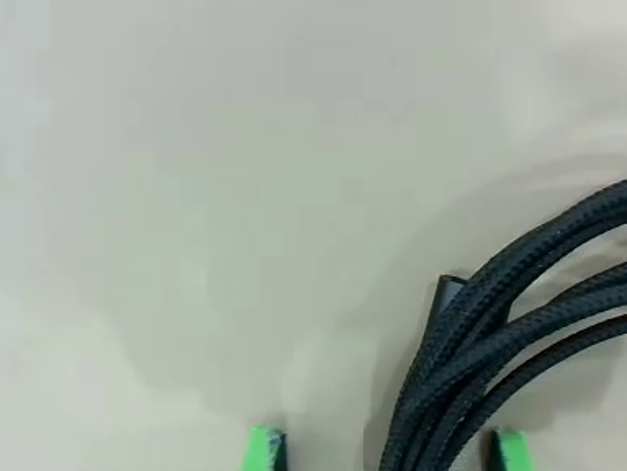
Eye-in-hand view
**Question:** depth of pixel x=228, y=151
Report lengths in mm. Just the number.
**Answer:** 141

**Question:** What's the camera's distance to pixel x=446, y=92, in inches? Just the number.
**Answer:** 5.2

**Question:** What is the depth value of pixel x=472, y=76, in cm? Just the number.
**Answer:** 13.1

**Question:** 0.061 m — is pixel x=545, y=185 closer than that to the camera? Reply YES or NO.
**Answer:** NO

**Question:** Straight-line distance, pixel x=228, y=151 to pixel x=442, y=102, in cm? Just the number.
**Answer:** 5.2

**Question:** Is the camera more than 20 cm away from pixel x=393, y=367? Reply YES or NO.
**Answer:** NO

